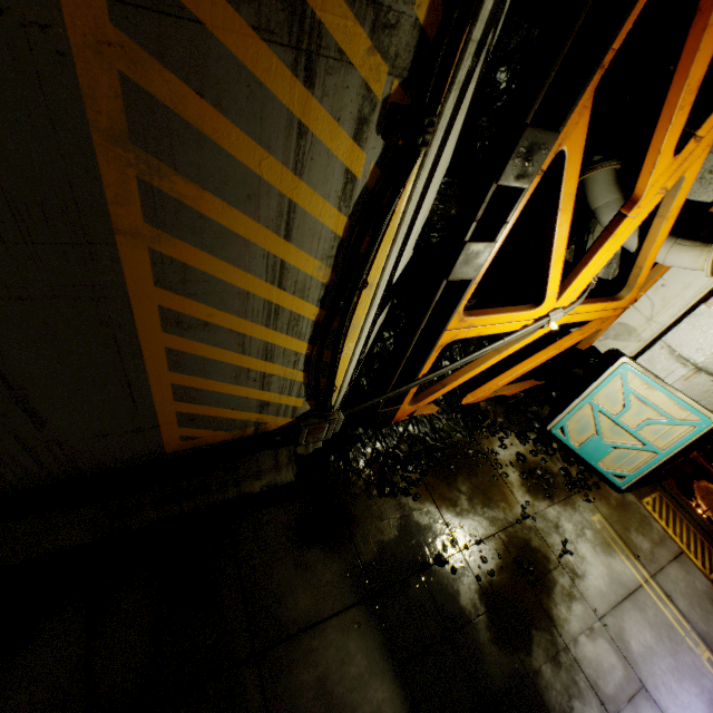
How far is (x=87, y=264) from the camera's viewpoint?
2.32m

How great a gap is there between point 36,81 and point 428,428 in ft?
20.4

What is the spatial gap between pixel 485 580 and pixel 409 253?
489cm

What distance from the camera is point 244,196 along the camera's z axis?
7.88 ft

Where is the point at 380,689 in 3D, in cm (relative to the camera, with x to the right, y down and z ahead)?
(27, 371, 398)

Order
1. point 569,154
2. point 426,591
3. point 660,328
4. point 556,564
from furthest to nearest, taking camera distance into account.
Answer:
point 660,328 > point 556,564 > point 426,591 > point 569,154

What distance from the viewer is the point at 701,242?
17.4 ft

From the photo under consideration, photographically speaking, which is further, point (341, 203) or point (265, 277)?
point (265, 277)

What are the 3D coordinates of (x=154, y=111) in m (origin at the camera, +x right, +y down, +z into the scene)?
(-1.07, -1.30, 1.89)

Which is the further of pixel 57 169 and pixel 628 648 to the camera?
pixel 628 648

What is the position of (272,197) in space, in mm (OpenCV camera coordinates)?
(-585, -1105, 2480)

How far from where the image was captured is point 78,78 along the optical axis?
1.69 meters

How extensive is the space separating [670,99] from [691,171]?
1.33 metres

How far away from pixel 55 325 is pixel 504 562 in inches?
241

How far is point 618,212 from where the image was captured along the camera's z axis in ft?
15.0

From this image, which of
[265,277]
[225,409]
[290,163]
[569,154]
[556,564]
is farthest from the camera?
[556,564]

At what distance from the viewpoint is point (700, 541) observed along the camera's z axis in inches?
253

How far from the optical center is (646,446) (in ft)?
20.4

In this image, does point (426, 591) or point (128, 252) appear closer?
point (128, 252)

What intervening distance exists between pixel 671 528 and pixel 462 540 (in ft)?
14.1

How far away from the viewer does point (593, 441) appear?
6707 millimetres

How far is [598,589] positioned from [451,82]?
6.85 m

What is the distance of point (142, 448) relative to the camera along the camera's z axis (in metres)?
3.95
